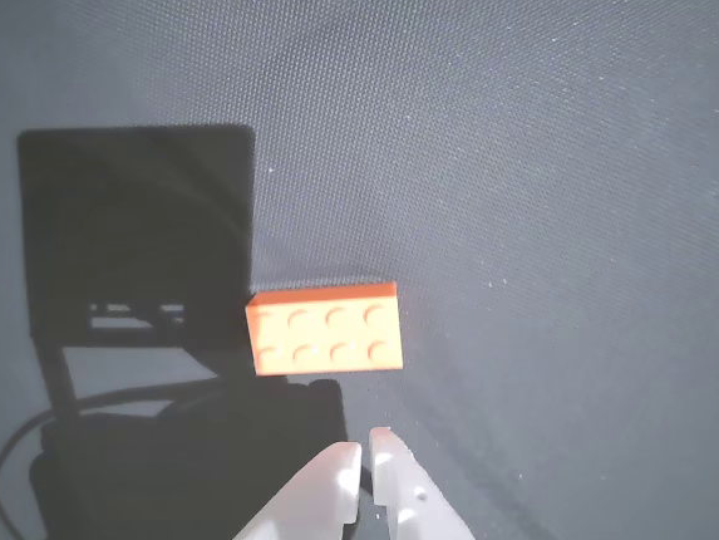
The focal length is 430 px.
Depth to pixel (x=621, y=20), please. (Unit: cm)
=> The depth is 8.5 centimeters.
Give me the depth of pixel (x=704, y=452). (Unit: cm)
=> Estimated at 9.6 centimeters.
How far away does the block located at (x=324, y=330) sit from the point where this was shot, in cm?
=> About 8.4 centimeters from the camera.
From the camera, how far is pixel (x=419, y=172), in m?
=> Close to 0.089 meters.
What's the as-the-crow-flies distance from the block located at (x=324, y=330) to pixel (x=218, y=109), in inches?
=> Roughly 2.0 inches.
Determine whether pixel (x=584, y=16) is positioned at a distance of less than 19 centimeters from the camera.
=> Yep
